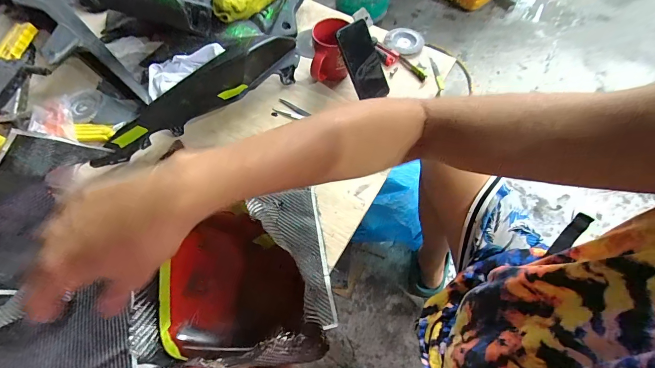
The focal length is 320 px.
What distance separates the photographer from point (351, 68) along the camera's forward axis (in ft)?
2.113

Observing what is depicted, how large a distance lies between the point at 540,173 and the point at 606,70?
1.367m

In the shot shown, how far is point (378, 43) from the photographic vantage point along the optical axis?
0.748m

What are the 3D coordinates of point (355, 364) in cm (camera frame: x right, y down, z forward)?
(7.0, 46.0, 80.3)

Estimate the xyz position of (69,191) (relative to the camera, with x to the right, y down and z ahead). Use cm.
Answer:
(-46.9, 1.3, 57.4)

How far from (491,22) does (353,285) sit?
3.886 feet

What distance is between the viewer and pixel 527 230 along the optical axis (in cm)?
54.5

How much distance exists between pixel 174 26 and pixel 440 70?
0.607 metres

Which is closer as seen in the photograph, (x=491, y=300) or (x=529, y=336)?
(x=529, y=336)

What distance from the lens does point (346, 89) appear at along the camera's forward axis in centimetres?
71.5

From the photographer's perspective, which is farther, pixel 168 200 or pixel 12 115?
pixel 12 115

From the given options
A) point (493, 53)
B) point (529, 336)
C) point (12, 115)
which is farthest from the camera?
point (493, 53)

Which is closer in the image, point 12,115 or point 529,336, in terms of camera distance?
point 529,336

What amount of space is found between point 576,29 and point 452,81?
0.562m

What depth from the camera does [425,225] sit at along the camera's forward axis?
797mm

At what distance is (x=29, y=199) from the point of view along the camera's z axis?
1.785 feet

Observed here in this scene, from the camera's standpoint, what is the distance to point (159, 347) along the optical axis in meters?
0.325

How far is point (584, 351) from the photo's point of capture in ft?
0.773

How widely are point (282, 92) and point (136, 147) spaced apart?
31.3 cm

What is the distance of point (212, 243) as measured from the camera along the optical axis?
1.204 feet

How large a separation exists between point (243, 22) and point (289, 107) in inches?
10.25

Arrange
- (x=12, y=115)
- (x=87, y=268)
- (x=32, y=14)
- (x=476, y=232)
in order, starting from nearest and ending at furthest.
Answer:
1. (x=87, y=268)
2. (x=476, y=232)
3. (x=12, y=115)
4. (x=32, y=14)

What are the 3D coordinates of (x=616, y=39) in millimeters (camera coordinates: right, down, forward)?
(1136, -568, 1239)
